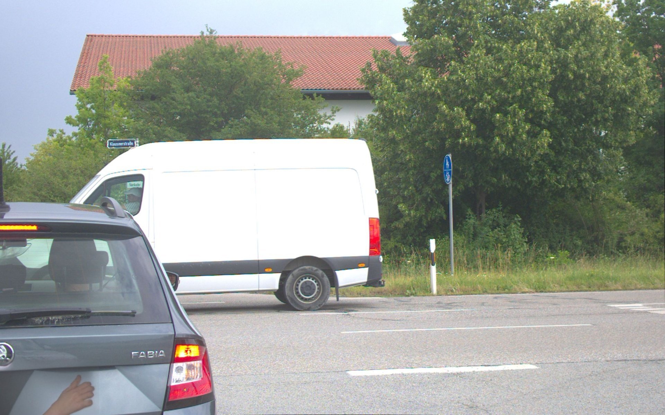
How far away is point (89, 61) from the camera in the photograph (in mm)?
50468

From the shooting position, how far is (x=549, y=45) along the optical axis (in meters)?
29.3

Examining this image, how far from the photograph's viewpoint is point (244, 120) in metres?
35.4

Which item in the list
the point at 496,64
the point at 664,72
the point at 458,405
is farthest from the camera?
the point at 664,72

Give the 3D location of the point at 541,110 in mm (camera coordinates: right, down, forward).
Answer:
(5149, -2248, 28863)

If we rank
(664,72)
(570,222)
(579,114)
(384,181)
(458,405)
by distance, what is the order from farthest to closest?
1. (664,72)
2. (570,222)
3. (579,114)
4. (384,181)
5. (458,405)

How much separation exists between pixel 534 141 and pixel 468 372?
19.4 meters

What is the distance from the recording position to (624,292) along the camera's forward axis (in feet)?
71.3

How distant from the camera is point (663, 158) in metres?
38.3

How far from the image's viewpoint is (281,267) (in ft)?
58.1

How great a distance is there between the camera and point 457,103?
29.2 metres

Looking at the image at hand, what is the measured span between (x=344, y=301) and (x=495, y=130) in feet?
42.3

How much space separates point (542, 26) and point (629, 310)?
15112mm

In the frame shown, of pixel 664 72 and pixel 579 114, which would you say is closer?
pixel 579 114

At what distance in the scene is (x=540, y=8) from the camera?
31.7 metres

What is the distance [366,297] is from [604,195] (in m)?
14.7

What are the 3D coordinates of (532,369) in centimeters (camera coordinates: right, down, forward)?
(175, 143, 1030)

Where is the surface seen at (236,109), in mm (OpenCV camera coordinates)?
(-2862, -2842, 36033)

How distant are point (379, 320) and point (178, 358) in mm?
12150

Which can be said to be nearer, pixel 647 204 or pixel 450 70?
pixel 450 70

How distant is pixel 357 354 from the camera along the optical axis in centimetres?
1186

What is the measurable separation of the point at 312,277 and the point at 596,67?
560 inches

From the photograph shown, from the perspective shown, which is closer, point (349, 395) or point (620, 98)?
point (349, 395)
